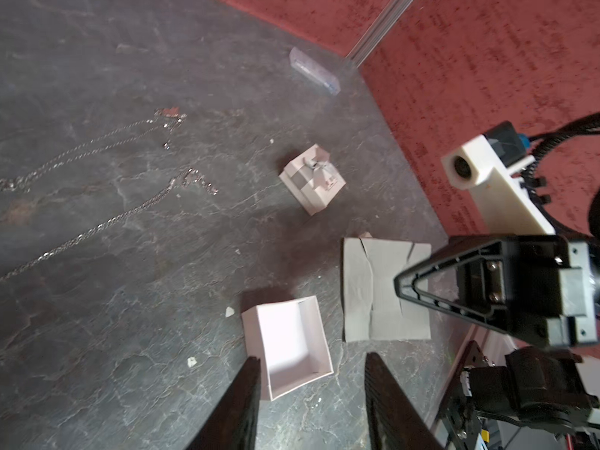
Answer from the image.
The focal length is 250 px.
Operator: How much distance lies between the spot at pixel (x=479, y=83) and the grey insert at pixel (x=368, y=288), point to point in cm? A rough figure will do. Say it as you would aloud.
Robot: Sixty-four centimetres
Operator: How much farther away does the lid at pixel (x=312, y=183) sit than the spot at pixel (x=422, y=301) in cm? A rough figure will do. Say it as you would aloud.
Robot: Sixteen centimetres
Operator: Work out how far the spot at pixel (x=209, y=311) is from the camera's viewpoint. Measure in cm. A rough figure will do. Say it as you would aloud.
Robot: Twenty-four centimetres
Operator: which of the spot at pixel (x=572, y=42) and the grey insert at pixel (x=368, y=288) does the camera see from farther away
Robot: The spot at pixel (x=572, y=42)
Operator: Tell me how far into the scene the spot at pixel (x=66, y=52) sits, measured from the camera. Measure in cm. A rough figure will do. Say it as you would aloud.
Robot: Twenty-six centimetres
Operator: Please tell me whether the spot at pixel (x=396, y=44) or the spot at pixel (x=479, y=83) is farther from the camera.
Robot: The spot at pixel (x=396, y=44)
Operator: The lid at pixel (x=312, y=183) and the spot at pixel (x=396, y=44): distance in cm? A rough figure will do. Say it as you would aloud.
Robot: Sixty centimetres
